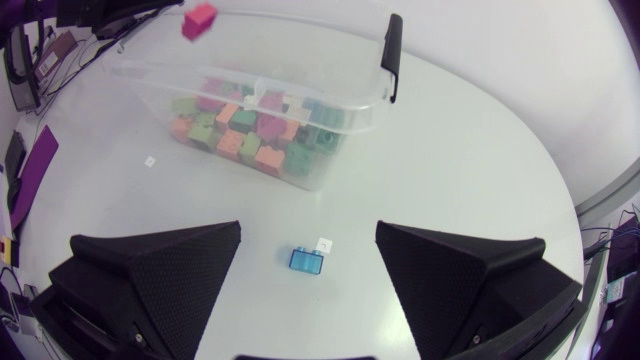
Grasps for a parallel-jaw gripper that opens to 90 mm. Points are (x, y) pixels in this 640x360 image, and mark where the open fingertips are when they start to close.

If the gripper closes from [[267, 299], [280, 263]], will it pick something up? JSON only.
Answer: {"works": false, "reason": "slips"}

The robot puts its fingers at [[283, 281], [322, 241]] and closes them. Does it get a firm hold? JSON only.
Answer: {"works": true}

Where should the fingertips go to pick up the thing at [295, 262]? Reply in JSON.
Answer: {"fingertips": [[301, 281], [310, 244]]}

